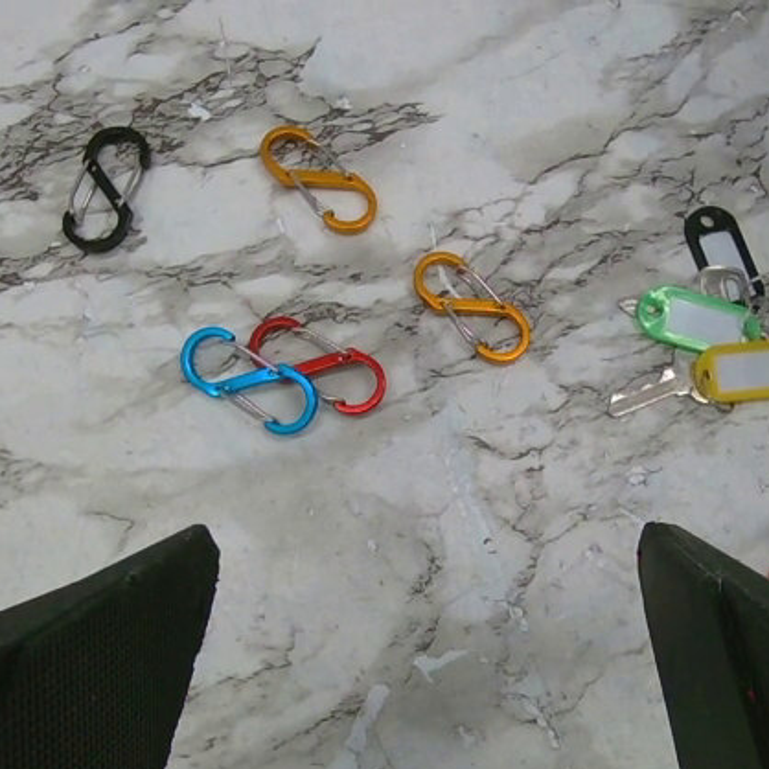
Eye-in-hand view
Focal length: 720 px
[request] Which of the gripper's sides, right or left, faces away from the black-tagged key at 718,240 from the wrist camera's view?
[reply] Left
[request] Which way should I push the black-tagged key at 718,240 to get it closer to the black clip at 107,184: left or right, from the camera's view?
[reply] Left
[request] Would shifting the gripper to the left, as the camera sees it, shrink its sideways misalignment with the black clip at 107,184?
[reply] Yes
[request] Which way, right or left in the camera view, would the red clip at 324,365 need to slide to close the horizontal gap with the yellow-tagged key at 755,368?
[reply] Right
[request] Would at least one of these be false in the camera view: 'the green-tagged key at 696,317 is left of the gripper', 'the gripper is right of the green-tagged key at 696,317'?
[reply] Yes
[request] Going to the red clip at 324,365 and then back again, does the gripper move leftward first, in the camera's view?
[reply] Yes
